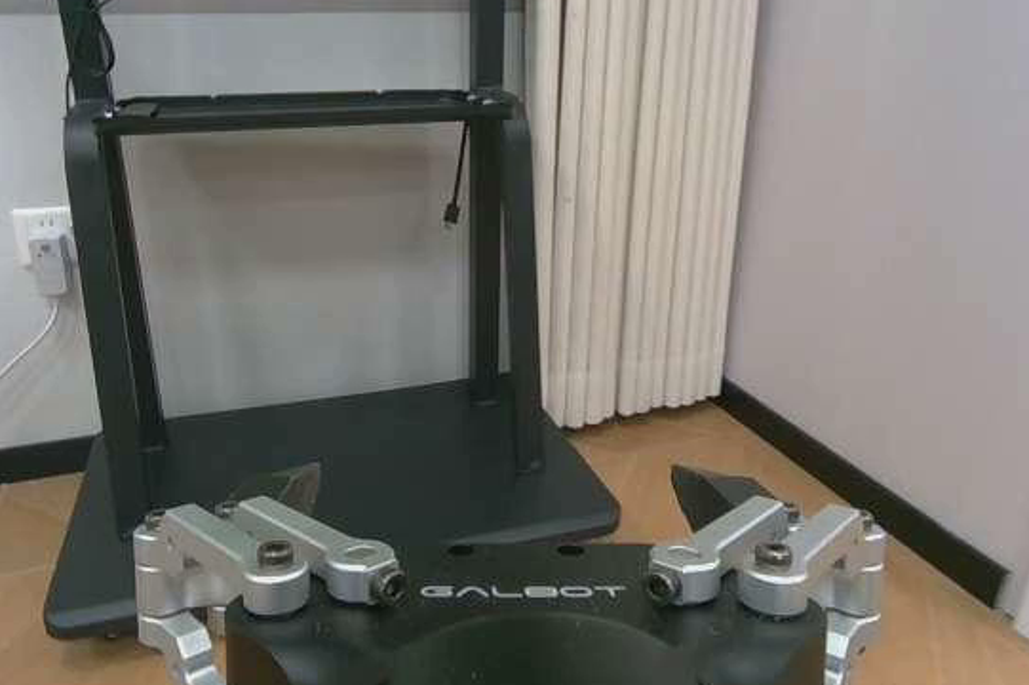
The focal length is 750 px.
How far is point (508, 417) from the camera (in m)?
1.20
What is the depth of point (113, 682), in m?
0.82
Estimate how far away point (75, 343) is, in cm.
113.3
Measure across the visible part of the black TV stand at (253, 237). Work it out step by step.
Actual span ≈ 55.4 cm
Edges: (76, 241), (534, 233)
Apparent span = √((534 - 76)² + (241 - 233)²) = 458 px
